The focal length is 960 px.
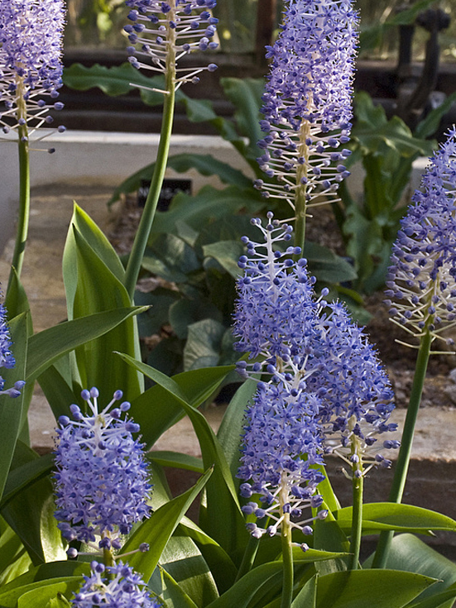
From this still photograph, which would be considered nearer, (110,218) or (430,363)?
(430,363)

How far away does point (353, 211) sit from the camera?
238cm

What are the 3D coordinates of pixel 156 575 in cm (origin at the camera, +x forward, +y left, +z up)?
(99, 7, -28)

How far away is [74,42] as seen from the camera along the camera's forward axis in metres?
3.23

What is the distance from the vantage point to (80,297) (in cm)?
128

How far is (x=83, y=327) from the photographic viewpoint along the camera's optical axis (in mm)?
1081

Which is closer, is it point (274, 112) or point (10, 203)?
point (274, 112)

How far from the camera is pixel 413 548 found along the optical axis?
135cm

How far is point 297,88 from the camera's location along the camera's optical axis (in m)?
0.96

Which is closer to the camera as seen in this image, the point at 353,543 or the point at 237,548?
the point at 353,543

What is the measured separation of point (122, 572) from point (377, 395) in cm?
28

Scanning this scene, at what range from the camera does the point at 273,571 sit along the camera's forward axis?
98 centimetres

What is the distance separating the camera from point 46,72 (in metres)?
1.08

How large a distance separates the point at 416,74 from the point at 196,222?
119 centimetres

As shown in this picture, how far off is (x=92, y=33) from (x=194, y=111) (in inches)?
40.5

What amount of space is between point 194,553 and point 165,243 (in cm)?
108

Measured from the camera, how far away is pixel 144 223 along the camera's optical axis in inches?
44.3

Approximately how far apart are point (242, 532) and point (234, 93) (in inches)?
59.7

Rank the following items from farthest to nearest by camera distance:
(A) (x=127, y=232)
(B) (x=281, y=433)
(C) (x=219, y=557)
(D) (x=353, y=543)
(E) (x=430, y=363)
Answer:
(A) (x=127, y=232) > (E) (x=430, y=363) > (C) (x=219, y=557) > (D) (x=353, y=543) > (B) (x=281, y=433)

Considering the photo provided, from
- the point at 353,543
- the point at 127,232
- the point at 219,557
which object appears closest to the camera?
the point at 353,543

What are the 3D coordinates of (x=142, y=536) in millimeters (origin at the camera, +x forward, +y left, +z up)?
(913, 81, -219)

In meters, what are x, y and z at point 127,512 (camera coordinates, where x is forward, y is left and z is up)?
(0.67, 0.07, -0.14)

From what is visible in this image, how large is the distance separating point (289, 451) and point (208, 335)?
112 cm
